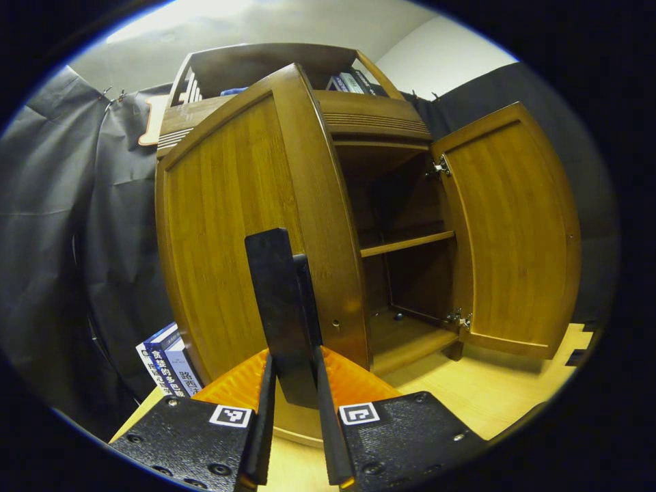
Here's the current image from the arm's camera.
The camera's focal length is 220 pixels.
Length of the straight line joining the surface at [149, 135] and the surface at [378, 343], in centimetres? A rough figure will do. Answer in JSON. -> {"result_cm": 109}
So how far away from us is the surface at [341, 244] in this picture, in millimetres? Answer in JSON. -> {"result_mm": 142}
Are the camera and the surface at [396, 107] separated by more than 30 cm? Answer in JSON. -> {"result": true}
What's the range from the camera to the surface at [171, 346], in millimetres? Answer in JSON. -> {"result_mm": 252}
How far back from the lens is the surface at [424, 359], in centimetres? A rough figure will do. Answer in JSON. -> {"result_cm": 48}
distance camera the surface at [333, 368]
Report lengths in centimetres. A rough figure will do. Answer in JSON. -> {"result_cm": 10}
